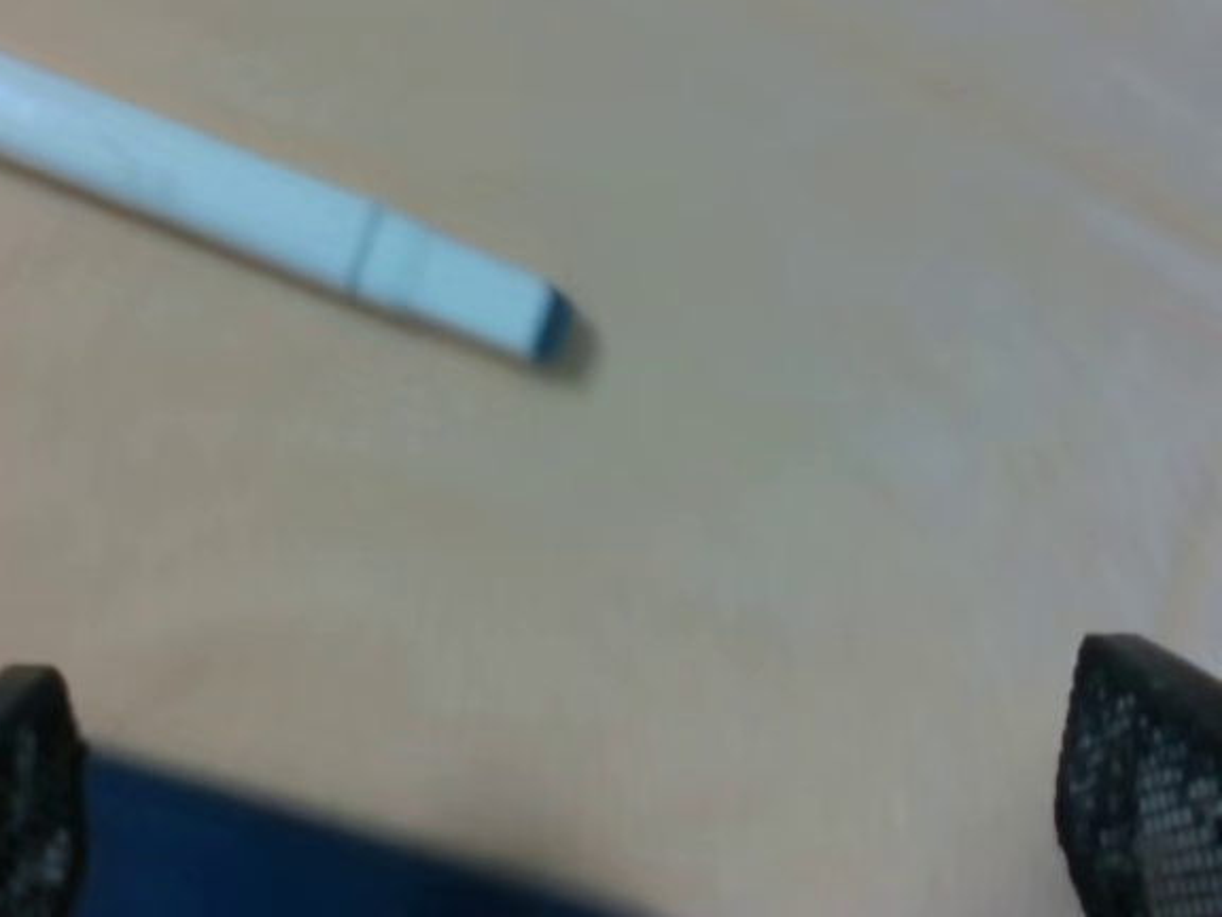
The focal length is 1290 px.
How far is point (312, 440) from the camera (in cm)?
23.1
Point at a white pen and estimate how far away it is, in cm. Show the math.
Pixel: (327, 236)
Edges: (192, 232), (226, 145)
Size in the image = sqrt((226 - 192)^2 + (232 - 145)^2) = 93 px
Real size: about 1.6 cm
Depth = focal length * real size / size in the image = 1290 * 1.6 / 93 = 22.2 cm
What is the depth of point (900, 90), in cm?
24.7
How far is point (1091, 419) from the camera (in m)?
0.25
